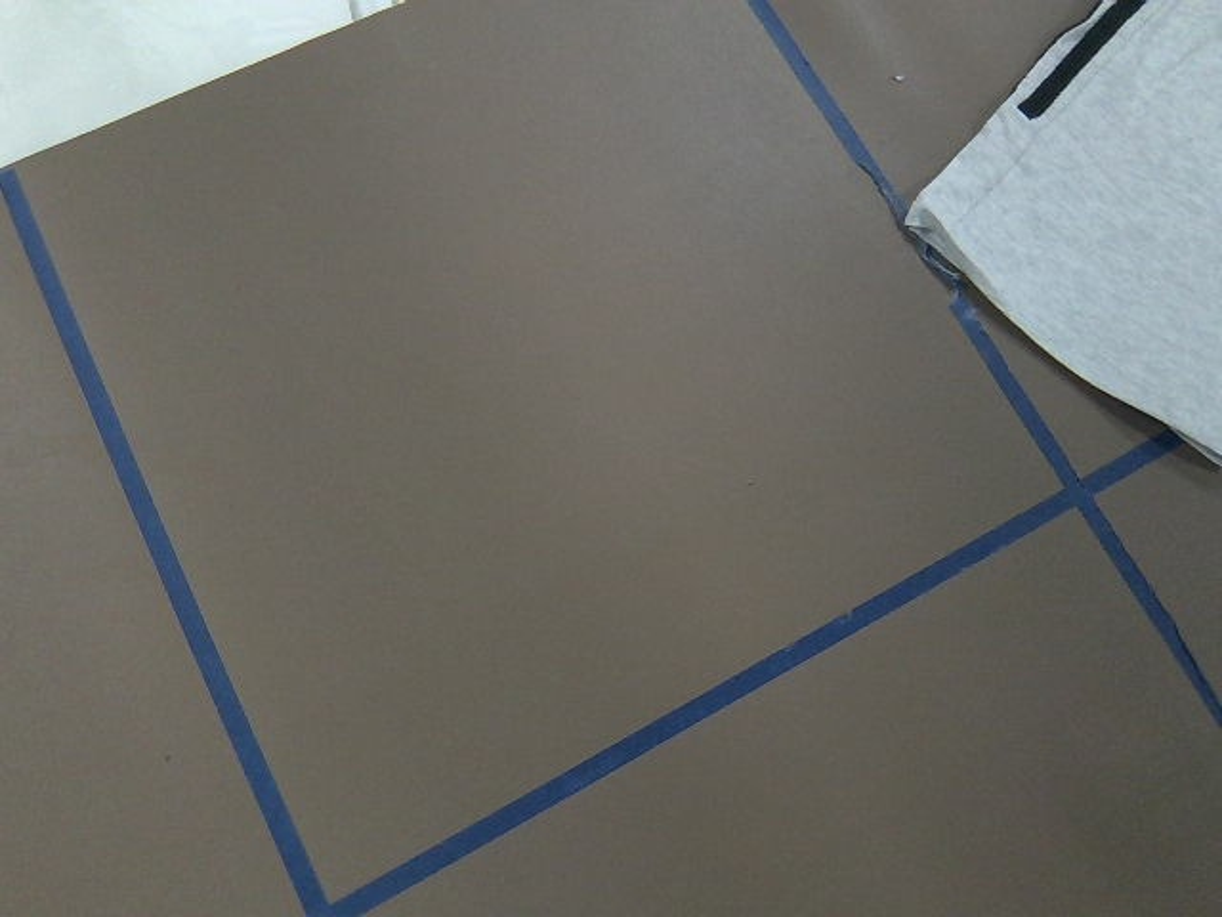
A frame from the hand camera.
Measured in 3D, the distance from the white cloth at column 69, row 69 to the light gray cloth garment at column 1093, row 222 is 60 centimetres.
